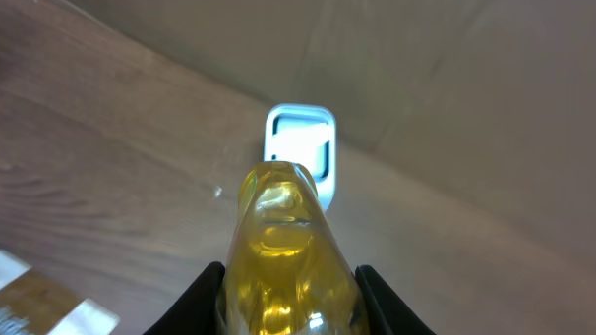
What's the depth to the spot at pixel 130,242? 37.8 centimetres
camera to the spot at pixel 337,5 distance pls 33.7 centimetres
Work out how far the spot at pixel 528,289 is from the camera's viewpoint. 44.3 centimetres
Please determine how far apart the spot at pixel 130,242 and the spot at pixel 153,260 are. 3.7 centimetres
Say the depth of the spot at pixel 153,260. 37.4 centimetres
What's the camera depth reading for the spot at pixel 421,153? 44.3 centimetres
